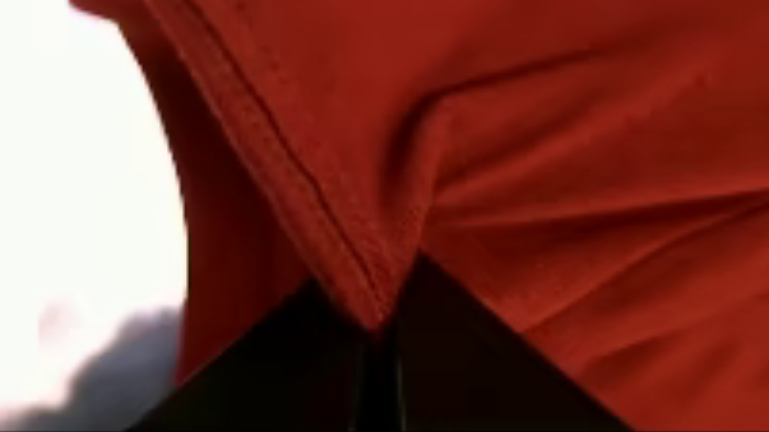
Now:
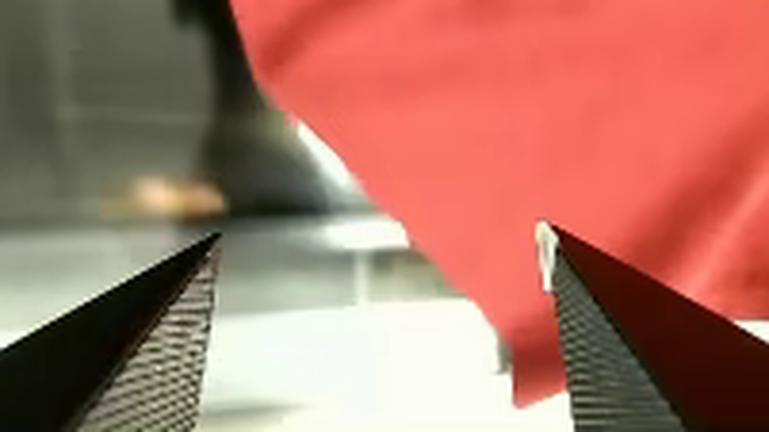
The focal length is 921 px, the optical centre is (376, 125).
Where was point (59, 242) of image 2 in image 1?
out of view
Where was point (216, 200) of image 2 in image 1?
out of view
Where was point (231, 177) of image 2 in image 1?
out of view
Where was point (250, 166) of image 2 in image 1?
out of view
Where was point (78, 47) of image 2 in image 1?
out of view
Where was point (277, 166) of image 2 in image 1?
out of view
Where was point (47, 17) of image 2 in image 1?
out of view
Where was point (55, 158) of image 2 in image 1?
out of view
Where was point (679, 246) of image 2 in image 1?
out of view
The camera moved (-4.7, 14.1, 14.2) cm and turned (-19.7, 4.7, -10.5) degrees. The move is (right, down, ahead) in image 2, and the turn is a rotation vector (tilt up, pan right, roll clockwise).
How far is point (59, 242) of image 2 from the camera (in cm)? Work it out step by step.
Same point in image 1: out of view, so can't triangulate
Depth ≈ 26.6 cm
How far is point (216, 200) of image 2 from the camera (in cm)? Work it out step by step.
Same point in image 1: out of view, so can't triangulate
Depth ≈ 26.6 cm
